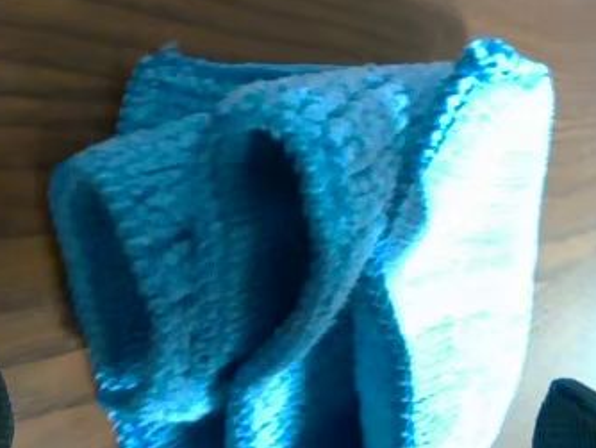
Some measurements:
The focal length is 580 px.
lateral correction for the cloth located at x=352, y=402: right
